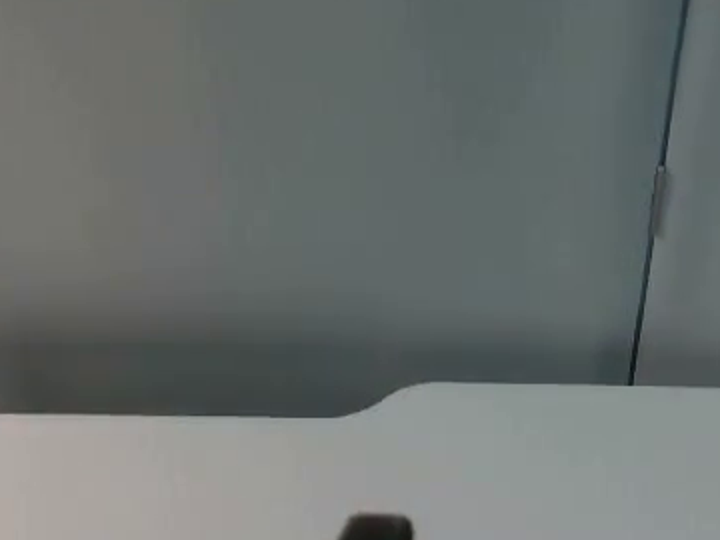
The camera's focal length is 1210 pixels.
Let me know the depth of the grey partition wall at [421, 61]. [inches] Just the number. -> 24.0
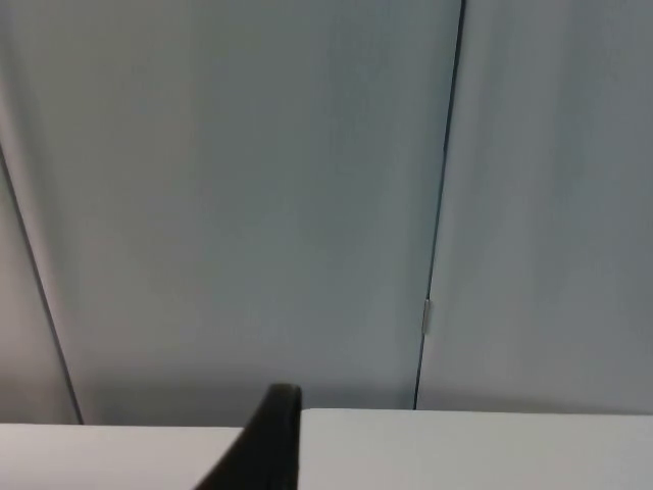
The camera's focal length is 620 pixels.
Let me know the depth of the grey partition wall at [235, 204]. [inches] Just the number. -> 23.8
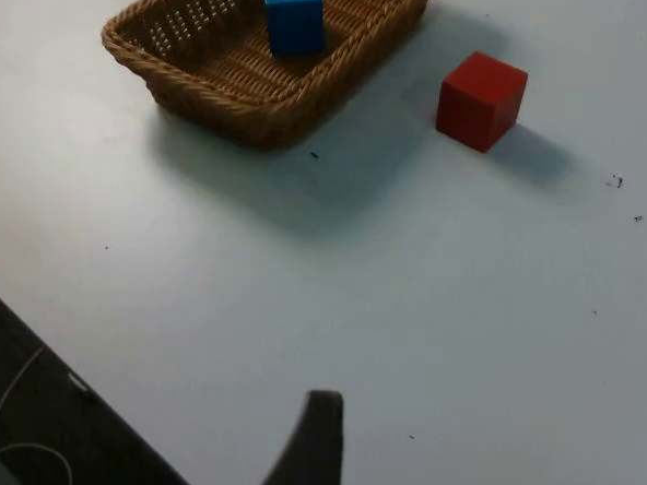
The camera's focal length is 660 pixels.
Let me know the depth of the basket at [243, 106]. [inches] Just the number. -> 19.2
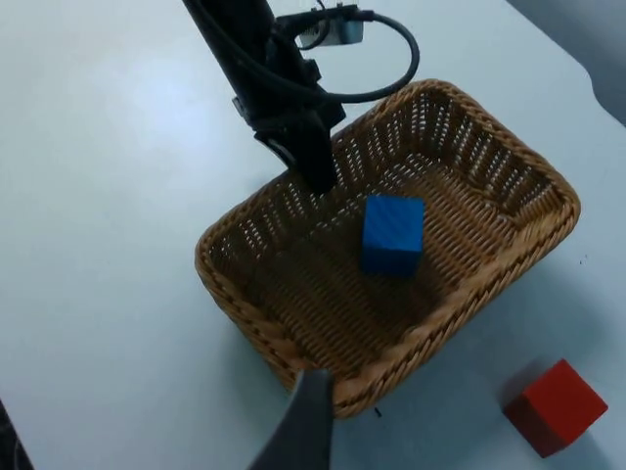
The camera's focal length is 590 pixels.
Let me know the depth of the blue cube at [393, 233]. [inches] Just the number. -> 19.8
